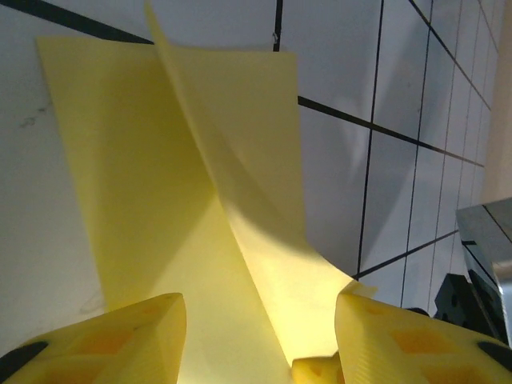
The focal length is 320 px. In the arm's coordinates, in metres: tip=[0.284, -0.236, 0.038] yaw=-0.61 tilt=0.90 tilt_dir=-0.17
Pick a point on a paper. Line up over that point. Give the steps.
Paper: pixel (200, 199)
Going straight down, the gripper lands at: (197, 282)
Gap right in the image ≈ 0.002 m
Gap up in the image ≈ 0.030 m
Image right, in the arm's axes = (cos(yaw), sin(yaw)) = (cos(-0.61), sin(-0.61)) = (0.820, -0.573)
Image up, in the arm's axes = (-sin(yaw), cos(yaw)) = (0.573, 0.820)
Move = gap right · image right + gap up · image up = 0.002 · (0.820, -0.573) + 0.030 · (0.573, 0.820) = (0.019, 0.023) m
New position = tip + move = (0.284, -0.236) + (0.019, 0.023) = (0.303, -0.213) m
Distance to move = √(0.019² + 0.023²) = 0.030 m
Lined up before the move (within 0.02 m)? 0.030 ≥ 0.02, so no
